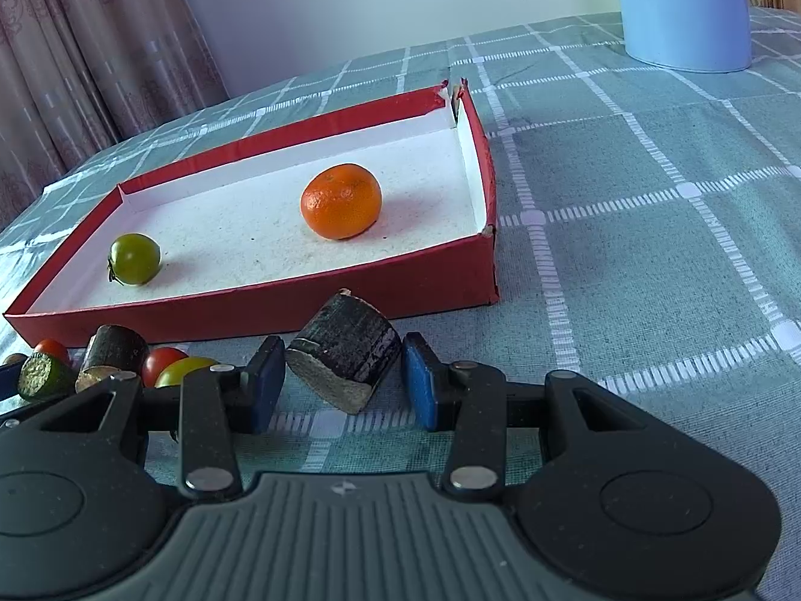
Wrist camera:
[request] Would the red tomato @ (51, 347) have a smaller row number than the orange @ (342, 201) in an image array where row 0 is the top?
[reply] No
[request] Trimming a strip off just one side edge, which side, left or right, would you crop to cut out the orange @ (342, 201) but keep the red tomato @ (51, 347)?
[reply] Right
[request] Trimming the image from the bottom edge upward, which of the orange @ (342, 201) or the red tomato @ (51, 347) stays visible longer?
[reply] The orange
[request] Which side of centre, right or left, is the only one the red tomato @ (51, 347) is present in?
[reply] Left
